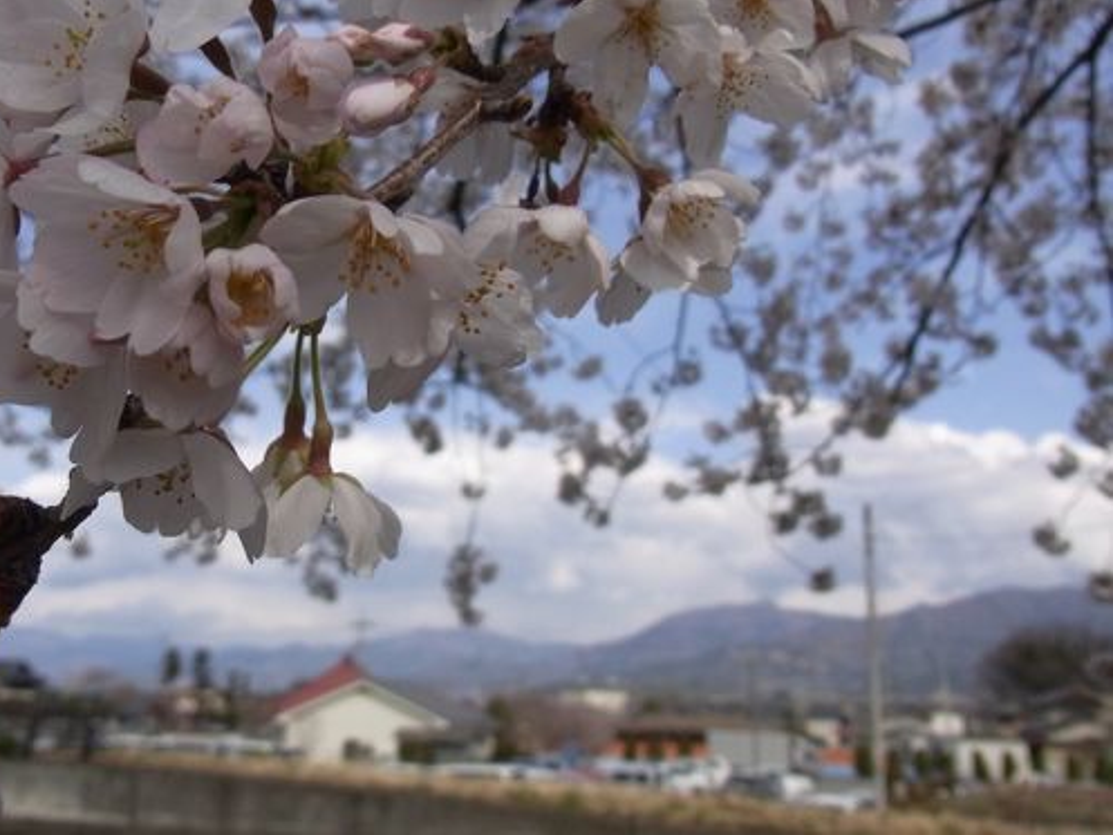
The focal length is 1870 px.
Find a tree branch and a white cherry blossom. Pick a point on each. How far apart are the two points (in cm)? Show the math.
Tree branch: at (466, 122), depth ≈ 30.7 cm
White cherry blossom: at (43, 23), depth ≈ 27.4 cm
Difference across the image ≈ 6.4 cm
Depth difference = 30.7 − 27.4 = 3.3 cm
Total distance = √(difference across the image² + depth difference²) = √(6.4² + 3.3²) = 7.2 cm
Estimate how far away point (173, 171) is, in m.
0.256
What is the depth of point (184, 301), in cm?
24.9
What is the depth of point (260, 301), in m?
0.252
